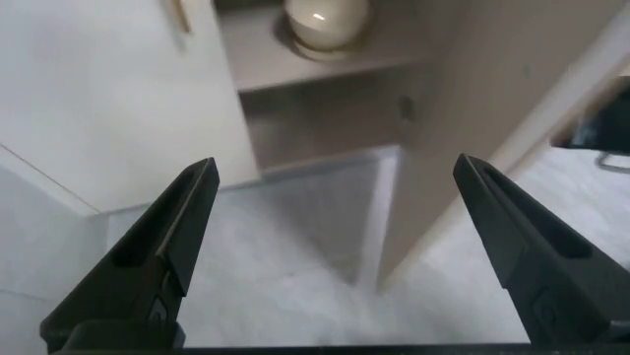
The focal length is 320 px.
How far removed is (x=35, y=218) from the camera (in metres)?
0.62

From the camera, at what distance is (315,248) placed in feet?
2.80

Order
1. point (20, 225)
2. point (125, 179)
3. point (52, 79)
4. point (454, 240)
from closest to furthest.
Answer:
point (52, 79) < point (20, 225) < point (125, 179) < point (454, 240)

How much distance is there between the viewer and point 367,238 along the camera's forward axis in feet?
2.85

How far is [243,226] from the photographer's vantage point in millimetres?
882

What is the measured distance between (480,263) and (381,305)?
0.30 meters

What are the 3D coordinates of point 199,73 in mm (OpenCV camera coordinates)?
(-185, -175, 510)

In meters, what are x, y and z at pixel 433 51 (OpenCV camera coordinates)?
(0.231, -0.250, 0.605)

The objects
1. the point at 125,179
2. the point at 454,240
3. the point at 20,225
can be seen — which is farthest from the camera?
the point at 454,240

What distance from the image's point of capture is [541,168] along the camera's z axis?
3.309ft

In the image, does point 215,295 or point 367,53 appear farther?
point 215,295

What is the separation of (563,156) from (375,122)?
0.67 m

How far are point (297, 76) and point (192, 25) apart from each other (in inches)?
7.94

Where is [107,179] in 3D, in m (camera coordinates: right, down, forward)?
(-0.454, -0.004, 0.691)

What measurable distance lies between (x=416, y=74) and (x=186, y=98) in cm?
47.6

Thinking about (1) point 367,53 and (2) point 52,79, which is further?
(1) point 367,53

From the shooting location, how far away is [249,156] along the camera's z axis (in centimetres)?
73.6

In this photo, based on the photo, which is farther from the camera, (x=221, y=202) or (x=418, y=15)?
(x=221, y=202)

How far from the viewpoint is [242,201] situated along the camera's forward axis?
913 mm

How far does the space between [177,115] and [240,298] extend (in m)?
0.47

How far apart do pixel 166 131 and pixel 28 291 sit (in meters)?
0.39

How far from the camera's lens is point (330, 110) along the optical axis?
0.91 metres

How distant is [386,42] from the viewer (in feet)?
2.05
